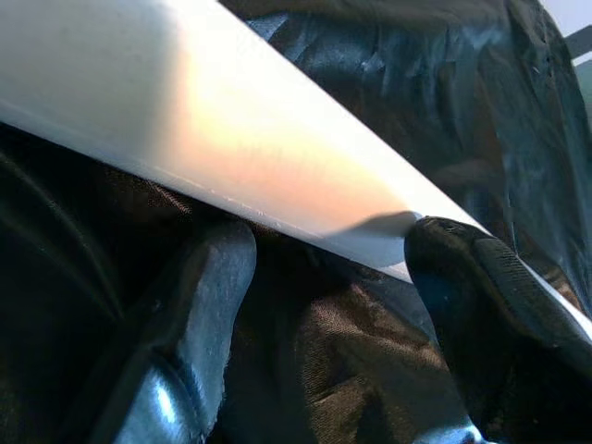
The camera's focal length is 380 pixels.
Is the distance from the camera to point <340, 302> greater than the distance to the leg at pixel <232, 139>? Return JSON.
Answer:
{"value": true}
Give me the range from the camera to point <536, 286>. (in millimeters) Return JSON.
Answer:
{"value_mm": 65}
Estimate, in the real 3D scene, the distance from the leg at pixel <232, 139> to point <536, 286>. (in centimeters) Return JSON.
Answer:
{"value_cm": 6.0}
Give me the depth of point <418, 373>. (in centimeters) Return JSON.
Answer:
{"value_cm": 13.1}
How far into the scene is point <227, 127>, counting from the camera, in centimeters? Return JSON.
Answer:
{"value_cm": 6.7}
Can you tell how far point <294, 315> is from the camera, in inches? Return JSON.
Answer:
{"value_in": 4.5}
